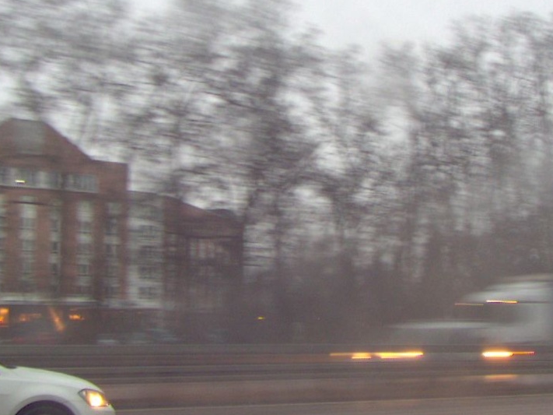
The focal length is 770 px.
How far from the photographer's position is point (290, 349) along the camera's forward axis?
16349 mm

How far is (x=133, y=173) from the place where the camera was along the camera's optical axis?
113ft

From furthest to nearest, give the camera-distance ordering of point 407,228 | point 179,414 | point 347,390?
point 407,228
point 347,390
point 179,414

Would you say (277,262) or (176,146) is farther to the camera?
(176,146)

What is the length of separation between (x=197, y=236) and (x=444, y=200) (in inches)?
532

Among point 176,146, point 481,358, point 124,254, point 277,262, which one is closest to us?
point 481,358

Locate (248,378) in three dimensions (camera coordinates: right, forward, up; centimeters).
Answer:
(-59, 1553, -339)

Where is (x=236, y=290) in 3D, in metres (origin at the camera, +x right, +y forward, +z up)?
(-2.26, 42.49, -4.42)

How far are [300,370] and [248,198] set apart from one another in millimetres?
27475

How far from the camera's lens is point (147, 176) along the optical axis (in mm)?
33311

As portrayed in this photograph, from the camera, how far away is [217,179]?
124ft

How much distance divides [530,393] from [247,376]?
23.4 feet

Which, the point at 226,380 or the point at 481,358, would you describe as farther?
the point at 481,358

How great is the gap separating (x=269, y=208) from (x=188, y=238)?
5.82 m

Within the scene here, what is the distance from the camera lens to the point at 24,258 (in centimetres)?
3310

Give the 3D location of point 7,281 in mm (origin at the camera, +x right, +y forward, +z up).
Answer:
(-11160, 31178, -2929)

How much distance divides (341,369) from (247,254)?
18623 millimetres

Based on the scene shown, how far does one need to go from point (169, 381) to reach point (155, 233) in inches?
788

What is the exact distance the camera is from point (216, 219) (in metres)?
37.6

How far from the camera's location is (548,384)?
62.7 feet

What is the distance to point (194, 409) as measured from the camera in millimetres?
14550

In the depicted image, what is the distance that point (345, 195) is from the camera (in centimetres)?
4304
